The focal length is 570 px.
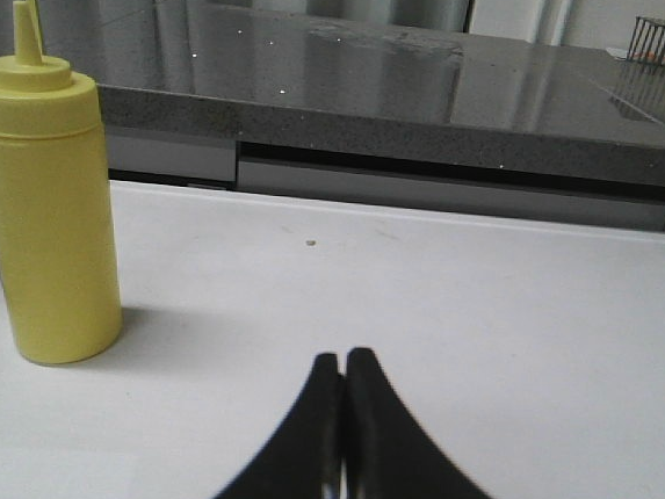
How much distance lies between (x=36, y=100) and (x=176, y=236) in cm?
23.3

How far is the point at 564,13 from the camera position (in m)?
1.038

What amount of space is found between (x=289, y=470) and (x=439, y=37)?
1022mm

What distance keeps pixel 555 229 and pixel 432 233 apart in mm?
138

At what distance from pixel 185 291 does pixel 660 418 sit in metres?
0.330

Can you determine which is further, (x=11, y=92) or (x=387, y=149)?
(x=387, y=149)

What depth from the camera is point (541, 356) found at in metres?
0.401

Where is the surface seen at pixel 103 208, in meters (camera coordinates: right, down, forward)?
(-0.127, -0.023, 0.323)

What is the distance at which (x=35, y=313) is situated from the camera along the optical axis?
32.2 cm

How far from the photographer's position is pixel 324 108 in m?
0.546

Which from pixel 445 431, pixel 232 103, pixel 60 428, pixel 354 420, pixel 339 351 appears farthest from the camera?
pixel 232 103

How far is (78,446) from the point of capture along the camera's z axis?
0.298m

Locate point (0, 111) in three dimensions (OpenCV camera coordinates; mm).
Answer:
(-153, -64, 269)

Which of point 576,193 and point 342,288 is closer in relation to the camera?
point 342,288

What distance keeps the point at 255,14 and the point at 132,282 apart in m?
0.724

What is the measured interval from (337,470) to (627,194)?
0.608 metres

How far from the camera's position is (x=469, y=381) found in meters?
0.371

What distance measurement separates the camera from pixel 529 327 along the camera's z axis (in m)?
0.428

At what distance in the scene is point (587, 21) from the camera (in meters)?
1.059

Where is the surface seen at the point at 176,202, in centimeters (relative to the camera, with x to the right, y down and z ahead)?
(-15.0, -4.5, 55.3)

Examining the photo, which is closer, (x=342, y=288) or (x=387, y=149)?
(x=342, y=288)

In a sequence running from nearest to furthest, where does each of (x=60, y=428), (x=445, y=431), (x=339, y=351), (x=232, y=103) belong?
(x=60, y=428) → (x=445, y=431) → (x=339, y=351) → (x=232, y=103)

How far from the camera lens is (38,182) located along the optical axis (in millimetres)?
286
